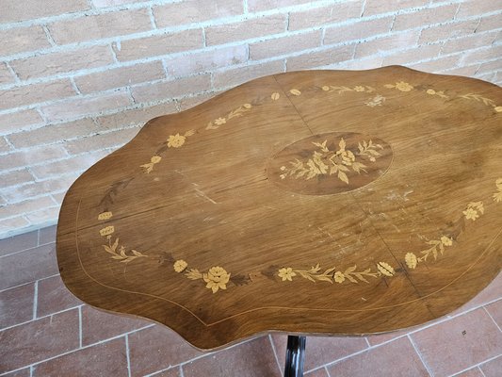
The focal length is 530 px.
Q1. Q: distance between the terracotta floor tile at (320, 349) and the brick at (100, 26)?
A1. 1.01 metres

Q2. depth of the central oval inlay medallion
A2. 1.13 metres

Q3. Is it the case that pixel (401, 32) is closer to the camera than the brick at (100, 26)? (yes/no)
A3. no

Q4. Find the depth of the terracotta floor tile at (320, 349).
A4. 1.43 metres

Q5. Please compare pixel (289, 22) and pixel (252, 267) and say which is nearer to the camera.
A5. pixel (252, 267)

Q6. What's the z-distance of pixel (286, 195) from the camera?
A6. 1.09 metres

